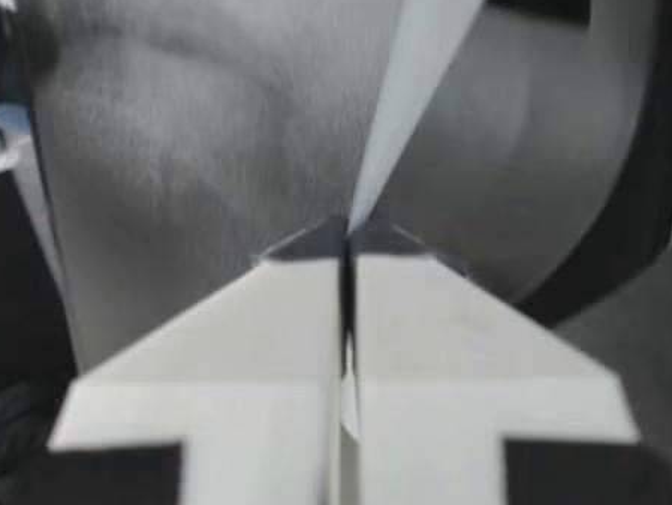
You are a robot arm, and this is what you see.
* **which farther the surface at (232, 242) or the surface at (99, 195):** The surface at (99, 195).
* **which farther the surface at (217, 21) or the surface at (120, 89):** The surface at (120, 89).
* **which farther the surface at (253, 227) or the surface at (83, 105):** The surface at (83, 105).
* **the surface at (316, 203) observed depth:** 0.29 m.
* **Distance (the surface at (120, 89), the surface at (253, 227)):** 0.08 m.
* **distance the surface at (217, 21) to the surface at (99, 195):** 0.13 m.
